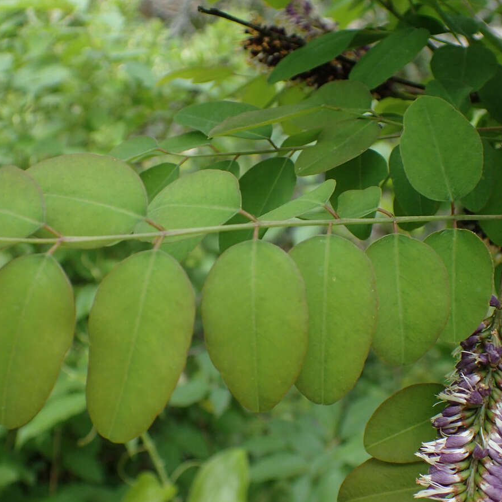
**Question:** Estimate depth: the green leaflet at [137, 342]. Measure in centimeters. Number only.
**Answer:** 12.9

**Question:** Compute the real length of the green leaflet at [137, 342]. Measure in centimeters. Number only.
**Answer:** 3.6

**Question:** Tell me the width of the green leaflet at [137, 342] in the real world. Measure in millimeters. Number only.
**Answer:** 18

